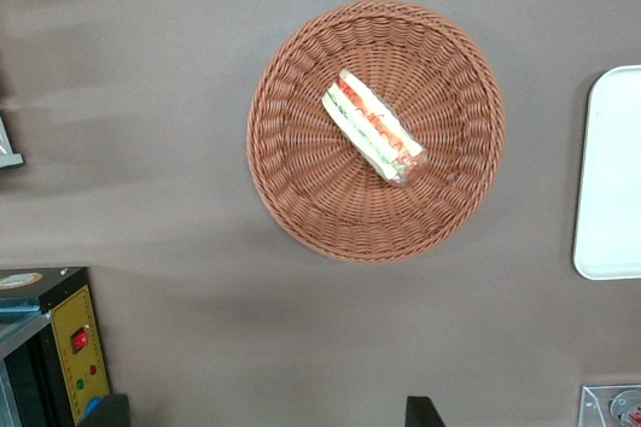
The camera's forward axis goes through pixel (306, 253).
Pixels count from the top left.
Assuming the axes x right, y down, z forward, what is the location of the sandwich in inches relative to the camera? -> (2.7, -5.2, 19.3)
